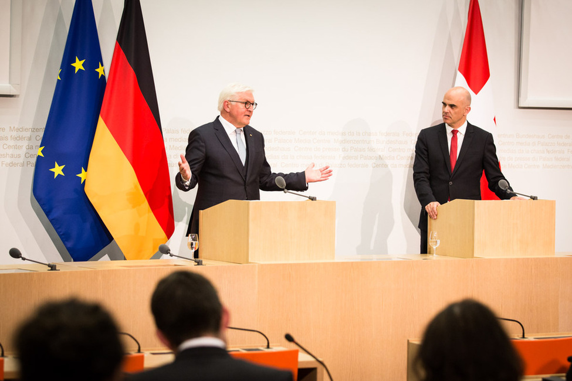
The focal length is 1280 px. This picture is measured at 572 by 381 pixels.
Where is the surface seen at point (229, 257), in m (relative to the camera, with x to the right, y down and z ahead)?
(-0.33, 0.39, 7.45)

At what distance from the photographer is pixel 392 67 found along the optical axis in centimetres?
1293

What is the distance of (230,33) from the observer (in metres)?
12.0

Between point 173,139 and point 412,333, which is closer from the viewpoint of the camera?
point 412,333

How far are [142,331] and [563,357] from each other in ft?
6.75

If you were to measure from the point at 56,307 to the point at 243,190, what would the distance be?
6.74m

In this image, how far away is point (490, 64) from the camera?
13.3 m

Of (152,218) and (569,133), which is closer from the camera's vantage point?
(152,218)

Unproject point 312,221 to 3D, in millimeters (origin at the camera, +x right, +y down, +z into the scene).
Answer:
(151, 179, 7340)

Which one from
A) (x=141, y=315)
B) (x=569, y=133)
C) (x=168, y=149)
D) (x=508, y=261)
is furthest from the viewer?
(x=569, y=133)

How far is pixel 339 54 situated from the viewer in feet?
41.4

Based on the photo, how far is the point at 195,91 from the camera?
11.8 m

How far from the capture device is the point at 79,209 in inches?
406

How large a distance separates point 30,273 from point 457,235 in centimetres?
317

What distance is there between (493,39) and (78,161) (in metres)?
5.02

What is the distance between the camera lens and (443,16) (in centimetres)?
1315

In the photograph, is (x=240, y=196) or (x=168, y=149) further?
(x=168, y=149)

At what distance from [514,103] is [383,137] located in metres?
1.58

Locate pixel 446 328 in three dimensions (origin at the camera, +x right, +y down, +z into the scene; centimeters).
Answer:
(37, 32, 293)

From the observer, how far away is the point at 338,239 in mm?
12758

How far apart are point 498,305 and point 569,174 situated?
6.38 meters

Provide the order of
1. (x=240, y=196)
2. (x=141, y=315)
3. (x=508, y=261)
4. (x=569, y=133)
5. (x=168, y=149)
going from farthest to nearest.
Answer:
(x=569, y=133) → (x=168, y=149) → (x=240, y=196) → (x=508, y=261) → (x=141, y=315)

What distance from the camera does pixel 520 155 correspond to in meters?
13.5
